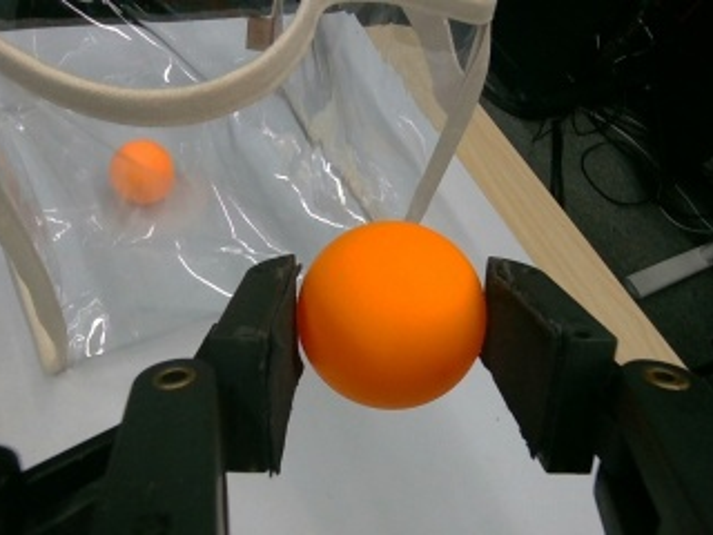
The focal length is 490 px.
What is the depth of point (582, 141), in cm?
161.8
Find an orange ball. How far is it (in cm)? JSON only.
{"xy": [141, 166], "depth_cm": 30.7}
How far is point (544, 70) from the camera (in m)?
1.481
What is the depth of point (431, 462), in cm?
29.4
